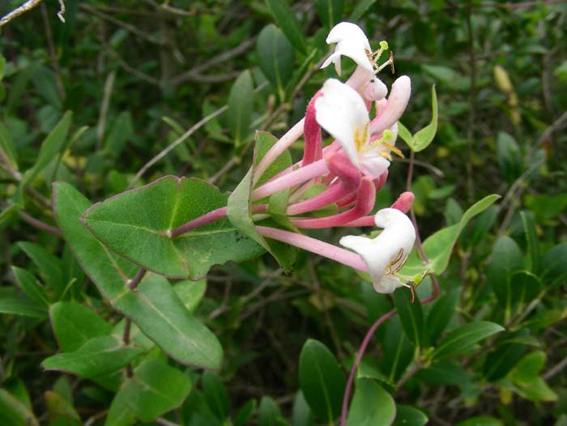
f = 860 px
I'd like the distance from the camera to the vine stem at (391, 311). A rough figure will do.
23 cm
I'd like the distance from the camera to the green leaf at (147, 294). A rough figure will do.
20 cm
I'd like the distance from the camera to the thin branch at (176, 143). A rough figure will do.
25 cm
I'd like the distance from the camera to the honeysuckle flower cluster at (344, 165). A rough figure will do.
16 cm
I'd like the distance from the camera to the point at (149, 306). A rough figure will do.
20 cm
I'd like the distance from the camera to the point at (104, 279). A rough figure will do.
20 cm
